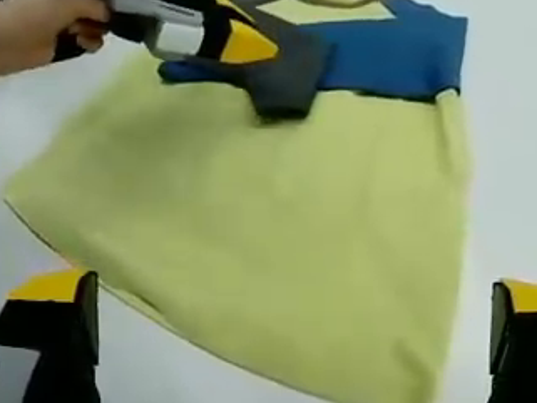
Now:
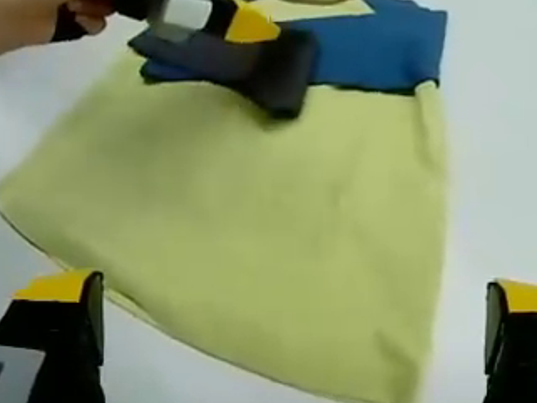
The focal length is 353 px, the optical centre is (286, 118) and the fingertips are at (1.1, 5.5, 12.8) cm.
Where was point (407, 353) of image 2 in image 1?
[424, 363]
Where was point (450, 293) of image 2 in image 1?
[467, 302]
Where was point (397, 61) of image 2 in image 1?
[417, 67]
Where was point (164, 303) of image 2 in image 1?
[175, 304]
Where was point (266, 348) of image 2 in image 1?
[279, 353]
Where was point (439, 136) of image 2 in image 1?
[460, 145]
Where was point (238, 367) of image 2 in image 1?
[249, 371]
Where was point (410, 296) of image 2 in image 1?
[427, 305]
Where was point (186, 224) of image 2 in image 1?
[199, 226]
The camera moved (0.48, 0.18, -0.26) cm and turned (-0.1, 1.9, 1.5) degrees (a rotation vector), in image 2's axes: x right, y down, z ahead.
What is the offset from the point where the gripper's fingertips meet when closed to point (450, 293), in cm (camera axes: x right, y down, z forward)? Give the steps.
Match in image 1: (467, 302)
Lens distortion: too large to triangulate
Depth by eye ≈ 16.1 cm
Right of the camera ≈ 8.9 cm
Down from the camera ≈ 9.5 cm
Offset = (right, down, depth) - fingertips = (8.9, 9.5, 16.1) - (1.1, 5.5, 12.8) = (7.8, 4.0, 3.3) cm
Would closing now pinch that exact spot? no
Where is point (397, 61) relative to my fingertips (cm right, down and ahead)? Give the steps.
Match in image 1: (417, 67)
Lens distortion: small
With the camera's turn undone = (417, 67) rotated by (0.1, -1.9, -1.5) degrees = (403, 64)
Shift in x = 403 - 397 = 6 px, too small to triangulate
Depth by eye ≈ 30.5 cm
Right of the camera ≈ 10.0 cm
Down from the camera ≈ -5.2 cm
Offset = (right, down, depth) - fingertips = (10.0, -5.2, 30.5) - (1.1, 5.5, 12.8) = (8.9, -10.7, 17.7) cm
Would closing now pinch that exact spot? no
